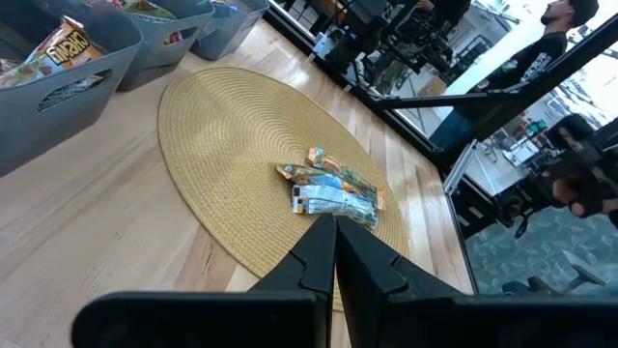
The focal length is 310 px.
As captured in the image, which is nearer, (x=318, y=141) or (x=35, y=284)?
(x=35, y=284)

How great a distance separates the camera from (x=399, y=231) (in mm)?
458

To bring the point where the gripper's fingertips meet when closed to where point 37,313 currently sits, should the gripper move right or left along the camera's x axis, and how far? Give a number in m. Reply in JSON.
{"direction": "left", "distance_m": 0.149}

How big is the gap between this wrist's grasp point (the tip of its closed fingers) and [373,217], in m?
0.314

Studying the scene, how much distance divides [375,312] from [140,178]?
0.236 m

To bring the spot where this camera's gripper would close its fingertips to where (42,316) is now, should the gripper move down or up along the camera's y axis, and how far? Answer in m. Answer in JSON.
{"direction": "down", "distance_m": 0.052}

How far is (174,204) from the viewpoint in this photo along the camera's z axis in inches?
9.83

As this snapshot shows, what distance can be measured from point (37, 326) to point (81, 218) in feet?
0.218

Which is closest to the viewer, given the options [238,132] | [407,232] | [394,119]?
[238,132]

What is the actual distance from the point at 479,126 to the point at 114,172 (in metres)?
0.721

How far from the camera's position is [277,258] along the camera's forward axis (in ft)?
0.915

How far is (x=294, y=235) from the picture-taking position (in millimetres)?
312

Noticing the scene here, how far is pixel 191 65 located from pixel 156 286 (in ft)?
0.965

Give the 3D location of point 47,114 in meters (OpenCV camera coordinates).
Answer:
(-0.153, -0.036, 0.180)

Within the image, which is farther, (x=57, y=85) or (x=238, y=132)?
(x=238, y=132)

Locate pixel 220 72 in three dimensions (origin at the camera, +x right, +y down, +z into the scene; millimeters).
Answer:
(-124, -141, 426)

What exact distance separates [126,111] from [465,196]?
775 millimetres

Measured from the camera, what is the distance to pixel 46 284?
0.545 ft

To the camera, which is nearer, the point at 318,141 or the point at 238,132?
the point at 238,132

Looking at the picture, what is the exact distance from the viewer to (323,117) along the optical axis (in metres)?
0.552

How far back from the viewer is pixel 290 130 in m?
0.445

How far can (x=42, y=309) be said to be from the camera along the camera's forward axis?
159mm

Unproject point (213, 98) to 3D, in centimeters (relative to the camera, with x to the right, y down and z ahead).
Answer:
(-11.8, -9.5, 37.7)

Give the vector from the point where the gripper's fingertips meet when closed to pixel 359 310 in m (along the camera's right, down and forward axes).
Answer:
(0.001, 0.013, -0.036)

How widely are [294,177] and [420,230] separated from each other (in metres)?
0.266

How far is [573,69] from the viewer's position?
0.581 m

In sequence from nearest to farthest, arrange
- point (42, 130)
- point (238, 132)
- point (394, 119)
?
point (42, 130) < point (238, 132) < point (394, 119)
